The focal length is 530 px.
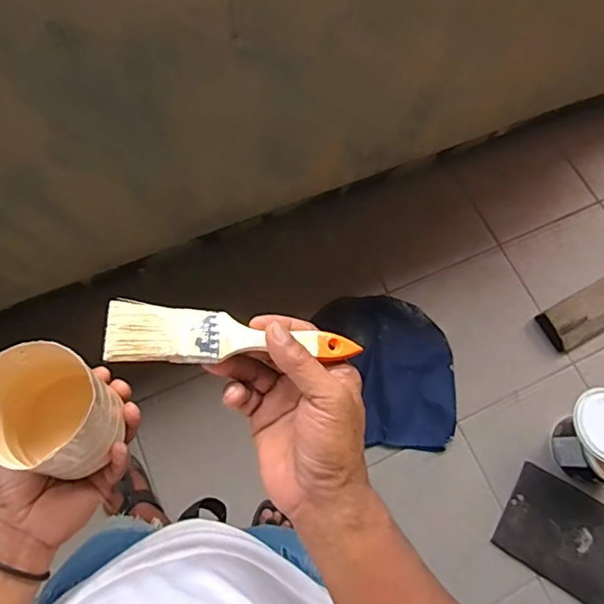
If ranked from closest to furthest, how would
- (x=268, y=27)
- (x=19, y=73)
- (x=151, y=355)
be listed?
(x=151, y=355)
(x=19, y=73)
(x=268, y=27)

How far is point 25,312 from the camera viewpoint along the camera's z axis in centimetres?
135.7

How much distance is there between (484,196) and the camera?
170.3 cm

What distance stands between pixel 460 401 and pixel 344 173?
706 mm

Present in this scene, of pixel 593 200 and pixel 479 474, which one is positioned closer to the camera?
pixel 479 474

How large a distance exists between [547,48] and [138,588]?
4.722 ft

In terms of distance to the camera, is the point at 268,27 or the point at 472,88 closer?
the point at 268,27

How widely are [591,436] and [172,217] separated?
114.0cm

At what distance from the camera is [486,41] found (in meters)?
1.154

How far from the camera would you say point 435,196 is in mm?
1689

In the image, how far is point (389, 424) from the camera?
1454mm

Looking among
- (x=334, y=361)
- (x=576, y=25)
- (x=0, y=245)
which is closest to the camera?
(x=334, y=361)

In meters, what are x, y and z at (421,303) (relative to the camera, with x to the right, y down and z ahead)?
(0.347, -0.004, 1.560)

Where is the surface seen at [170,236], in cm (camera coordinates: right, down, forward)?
(-35.5, -18.1, 139.6)

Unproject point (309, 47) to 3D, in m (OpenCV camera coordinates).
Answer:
(0.013, -0.458, 0.900)

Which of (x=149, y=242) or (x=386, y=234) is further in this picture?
(x=386, y=234)

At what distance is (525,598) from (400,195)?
3.634ft

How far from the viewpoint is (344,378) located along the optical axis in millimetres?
398

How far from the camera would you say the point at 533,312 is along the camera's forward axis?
1.578 m

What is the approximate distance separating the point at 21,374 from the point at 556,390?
4.712ft

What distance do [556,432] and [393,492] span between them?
1.521 feet

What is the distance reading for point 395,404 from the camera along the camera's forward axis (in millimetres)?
1486

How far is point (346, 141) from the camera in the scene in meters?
1.306
